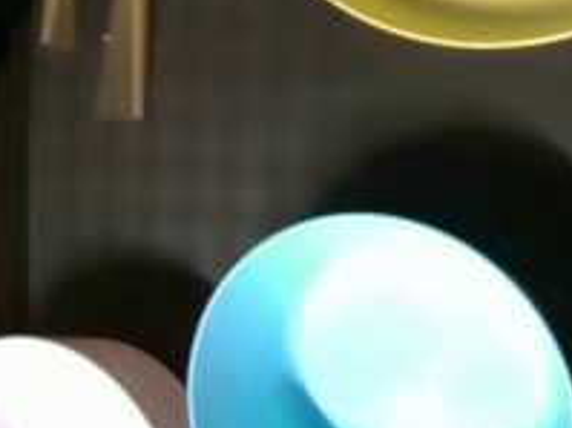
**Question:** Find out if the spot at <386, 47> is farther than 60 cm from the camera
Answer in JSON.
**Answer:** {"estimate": false}

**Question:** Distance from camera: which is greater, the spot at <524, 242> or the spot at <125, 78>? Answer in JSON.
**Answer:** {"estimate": "spot at <125, 78>"}

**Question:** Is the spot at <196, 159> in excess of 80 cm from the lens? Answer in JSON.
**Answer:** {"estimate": false}

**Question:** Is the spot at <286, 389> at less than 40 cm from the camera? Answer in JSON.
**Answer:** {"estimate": true}

